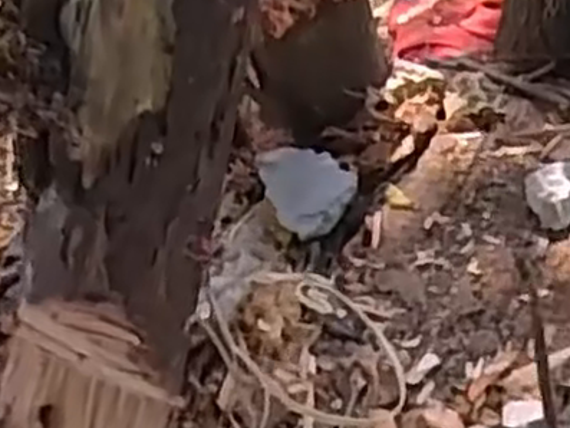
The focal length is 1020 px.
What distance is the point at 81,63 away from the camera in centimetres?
42.1

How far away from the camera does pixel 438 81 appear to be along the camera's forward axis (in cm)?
78.5

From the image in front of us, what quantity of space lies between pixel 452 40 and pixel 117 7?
67.4cm

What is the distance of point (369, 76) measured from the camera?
783mm

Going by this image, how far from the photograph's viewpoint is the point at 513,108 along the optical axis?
2.438ft

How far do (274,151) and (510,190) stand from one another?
0.561 ft

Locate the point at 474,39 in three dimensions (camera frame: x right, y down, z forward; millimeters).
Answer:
(193, -179, 1031)

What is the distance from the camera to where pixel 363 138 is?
0.776 meters

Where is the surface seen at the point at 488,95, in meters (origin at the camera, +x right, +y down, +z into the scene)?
(0.150, -0.087, 0.741)

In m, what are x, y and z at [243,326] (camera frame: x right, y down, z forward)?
(-0.022, 0.062, 0.571)

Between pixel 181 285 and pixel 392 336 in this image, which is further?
pixel 392 336

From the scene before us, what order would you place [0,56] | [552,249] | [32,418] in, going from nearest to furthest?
1. [0,56]
2. [32,418]
3. [552,249]

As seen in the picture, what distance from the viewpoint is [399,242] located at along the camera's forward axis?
71.8 cm

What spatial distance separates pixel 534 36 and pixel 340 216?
0.202 m

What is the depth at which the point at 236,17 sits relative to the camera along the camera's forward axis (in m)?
0.414

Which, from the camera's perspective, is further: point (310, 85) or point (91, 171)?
point (310, 85)

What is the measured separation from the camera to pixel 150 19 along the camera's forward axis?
41.1 cm

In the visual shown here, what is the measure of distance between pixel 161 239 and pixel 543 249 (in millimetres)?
301

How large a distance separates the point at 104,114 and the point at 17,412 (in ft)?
0.711

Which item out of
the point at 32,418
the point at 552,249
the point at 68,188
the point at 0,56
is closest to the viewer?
the point at 0,56

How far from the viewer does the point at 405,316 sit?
0.681 metres

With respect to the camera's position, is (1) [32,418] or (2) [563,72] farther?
(2) [563,72]

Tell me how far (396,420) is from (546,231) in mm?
159
